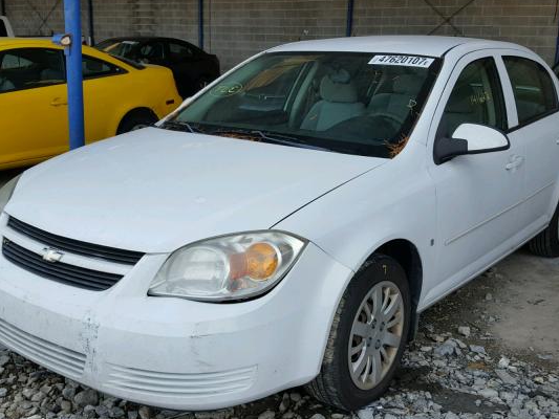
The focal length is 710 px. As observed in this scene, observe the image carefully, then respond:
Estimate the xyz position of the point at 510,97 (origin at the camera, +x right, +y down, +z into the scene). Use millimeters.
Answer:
(1340, -648, 4135)

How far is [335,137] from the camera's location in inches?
136

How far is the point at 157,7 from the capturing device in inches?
717

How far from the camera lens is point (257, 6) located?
53.0 feet

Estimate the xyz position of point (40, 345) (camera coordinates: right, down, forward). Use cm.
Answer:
(-91, 52, 266)

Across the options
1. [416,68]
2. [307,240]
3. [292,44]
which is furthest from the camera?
[292,44]

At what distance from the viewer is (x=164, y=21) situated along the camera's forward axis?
1820cm

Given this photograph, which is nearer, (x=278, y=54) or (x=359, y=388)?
(x=359, y=388)

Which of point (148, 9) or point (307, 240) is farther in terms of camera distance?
point (148, 9)

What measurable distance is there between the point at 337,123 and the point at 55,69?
14.7ft

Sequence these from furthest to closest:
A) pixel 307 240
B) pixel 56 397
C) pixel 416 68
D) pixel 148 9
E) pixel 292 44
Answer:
pixel 148 9
pixel 292 44
pixel 416 68
pixel 56 397
pixel 307 240

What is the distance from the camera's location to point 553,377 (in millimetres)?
3454

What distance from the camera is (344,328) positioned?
273 centimetres

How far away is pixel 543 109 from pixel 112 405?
3.27 m

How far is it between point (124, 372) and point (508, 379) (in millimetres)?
1903

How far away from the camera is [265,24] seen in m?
16.1

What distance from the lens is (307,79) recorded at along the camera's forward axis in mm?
3961

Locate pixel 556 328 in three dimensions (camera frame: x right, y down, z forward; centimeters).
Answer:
(159, 69, 408)

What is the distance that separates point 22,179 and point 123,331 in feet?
4.11

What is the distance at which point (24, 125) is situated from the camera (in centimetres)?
675

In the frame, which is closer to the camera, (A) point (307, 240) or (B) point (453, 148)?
(A) point (307, 240)

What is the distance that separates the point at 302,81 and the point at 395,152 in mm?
977

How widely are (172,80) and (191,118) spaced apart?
14.2 ft
